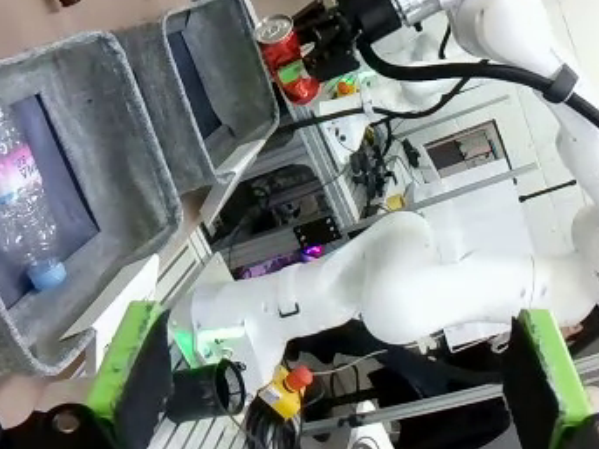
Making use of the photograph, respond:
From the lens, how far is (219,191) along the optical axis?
33.72 inches

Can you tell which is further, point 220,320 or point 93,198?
point 220,320

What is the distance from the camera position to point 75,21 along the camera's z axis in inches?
27.78

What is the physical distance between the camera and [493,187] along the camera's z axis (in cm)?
196.0

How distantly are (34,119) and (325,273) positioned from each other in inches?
20.10

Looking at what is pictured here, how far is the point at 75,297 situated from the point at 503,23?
21.25 inches

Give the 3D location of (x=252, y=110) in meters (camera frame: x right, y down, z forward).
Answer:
(-0.075, -0.179, 0.991)

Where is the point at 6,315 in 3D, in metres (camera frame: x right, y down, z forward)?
(-0.198, 0.065, 0.398)

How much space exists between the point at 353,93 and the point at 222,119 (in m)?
1.452

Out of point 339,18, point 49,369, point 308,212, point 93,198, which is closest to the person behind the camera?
point 49,369

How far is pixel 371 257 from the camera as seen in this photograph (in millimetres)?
913

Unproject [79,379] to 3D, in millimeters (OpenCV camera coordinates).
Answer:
(-207, 150, 565)

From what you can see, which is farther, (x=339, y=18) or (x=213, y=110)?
(x=213, y=110)

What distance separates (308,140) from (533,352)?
190.3 centimetres

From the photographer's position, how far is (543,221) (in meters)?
3.444

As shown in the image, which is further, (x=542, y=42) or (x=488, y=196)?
(x=488, y=196)

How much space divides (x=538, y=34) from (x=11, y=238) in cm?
59.3

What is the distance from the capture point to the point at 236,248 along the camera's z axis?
223.2 cm

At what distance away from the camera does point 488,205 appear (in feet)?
6.446

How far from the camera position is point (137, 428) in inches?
4.55

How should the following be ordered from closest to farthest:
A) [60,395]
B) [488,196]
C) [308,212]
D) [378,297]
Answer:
[60,395] < [378,297] < [488,196] < [308,212]

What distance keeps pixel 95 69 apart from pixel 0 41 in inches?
4.18

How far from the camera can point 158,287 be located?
939 millimetres
